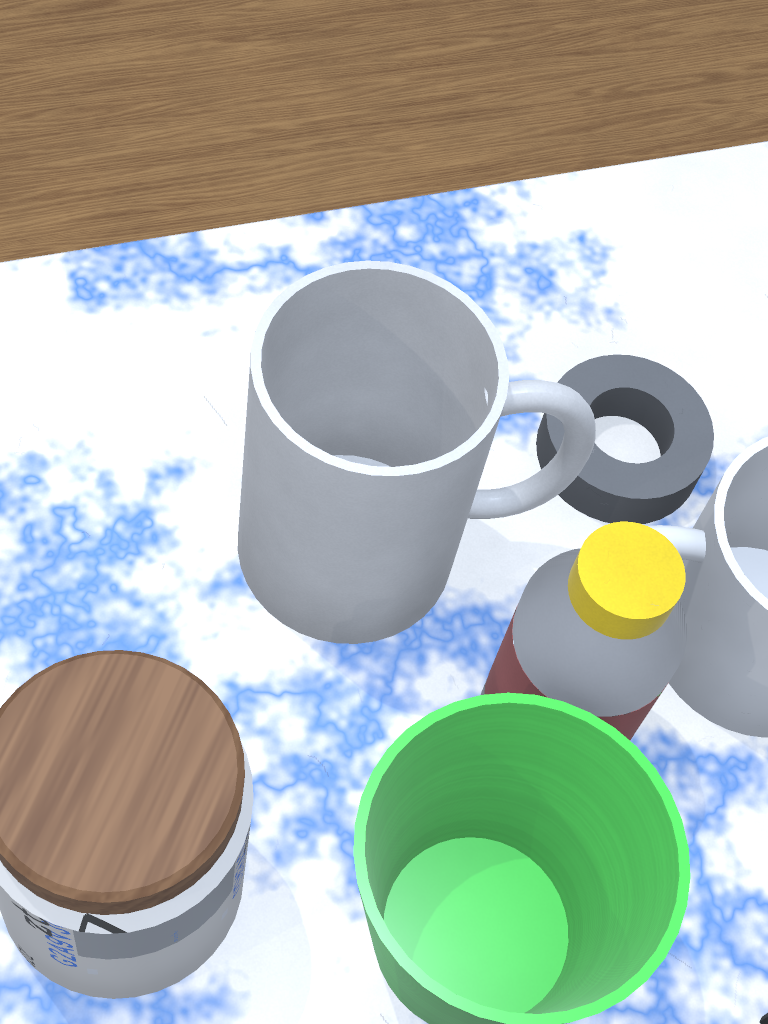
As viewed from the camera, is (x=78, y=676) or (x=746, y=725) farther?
(x=746, y=725)

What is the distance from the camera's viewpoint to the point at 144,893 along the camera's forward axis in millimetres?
395

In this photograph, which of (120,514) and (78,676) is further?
(120,514)

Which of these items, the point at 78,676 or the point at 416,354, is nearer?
the point at 78,676

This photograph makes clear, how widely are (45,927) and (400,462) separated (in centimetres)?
21.7

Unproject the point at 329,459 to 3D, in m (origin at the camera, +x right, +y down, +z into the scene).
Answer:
(-0.015, -0.014, 0.445)

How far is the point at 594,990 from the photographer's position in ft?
1.428

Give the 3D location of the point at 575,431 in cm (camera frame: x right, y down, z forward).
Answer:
(5.9, -2.5, 49.8)

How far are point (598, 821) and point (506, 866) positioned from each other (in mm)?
47

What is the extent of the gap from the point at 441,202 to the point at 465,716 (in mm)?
262

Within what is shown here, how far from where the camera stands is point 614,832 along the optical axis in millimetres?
465

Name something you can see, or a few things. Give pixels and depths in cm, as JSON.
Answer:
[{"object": "cup", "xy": [518, 863], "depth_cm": 50.6}, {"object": "bottle", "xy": [599, 627], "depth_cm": 44.2}]

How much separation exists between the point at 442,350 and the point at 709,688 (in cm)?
14.2

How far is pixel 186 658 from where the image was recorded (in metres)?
0.531

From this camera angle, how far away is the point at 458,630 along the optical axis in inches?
21.56

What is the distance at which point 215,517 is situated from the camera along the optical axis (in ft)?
1.832

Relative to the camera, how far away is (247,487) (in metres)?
0.502

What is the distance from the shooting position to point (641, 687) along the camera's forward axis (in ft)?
1.499
